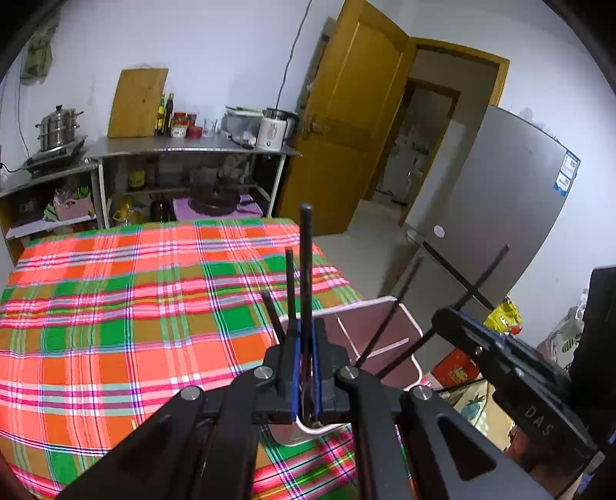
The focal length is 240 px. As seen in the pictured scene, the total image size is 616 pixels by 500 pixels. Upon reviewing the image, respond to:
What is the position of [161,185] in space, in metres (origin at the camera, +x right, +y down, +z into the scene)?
(-0.877, -0.486, 1.210)

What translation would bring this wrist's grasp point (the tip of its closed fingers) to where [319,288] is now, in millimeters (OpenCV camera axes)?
(29, 10, 307)

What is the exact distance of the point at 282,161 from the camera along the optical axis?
49.44 inches

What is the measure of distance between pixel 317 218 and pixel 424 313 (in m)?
1.13

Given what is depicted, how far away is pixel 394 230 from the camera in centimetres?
276.6

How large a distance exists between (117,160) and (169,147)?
15.25 inches

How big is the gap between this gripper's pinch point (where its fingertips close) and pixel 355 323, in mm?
126

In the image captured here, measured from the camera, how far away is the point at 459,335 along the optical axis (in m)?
0.11

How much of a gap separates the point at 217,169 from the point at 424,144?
3375 millimetres

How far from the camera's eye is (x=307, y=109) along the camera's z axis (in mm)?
1203

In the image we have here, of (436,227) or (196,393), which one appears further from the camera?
(436,227)

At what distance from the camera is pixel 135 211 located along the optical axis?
1.20 metres

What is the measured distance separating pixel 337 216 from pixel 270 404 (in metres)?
2.03

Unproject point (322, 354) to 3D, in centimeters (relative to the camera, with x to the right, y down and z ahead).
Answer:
(0.7, 3.4, 8.6)

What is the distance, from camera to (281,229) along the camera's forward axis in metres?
0.59

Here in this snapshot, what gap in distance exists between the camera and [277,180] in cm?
133.6

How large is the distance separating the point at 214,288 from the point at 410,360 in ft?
0.98

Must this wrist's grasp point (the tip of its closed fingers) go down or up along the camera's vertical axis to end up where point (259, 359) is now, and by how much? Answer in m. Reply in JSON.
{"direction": "down", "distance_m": 0.094}

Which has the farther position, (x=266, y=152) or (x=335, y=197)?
(x=335, y=197)

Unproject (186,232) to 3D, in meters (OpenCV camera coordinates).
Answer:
(-0.256, -0.070, 0.466)

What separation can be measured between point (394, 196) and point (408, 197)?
0.29 meters

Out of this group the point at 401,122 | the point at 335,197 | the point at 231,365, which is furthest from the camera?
the point at 401,122

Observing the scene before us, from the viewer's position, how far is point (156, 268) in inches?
14.02

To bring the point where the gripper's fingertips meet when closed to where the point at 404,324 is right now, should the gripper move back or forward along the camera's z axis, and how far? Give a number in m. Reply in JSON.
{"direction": "forward", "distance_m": 0.109}

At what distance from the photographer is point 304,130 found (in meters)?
1.28

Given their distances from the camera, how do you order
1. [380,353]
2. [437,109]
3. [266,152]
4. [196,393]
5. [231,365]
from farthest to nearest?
[437,109], [266,152], [231,365], [380,353], [196,393]
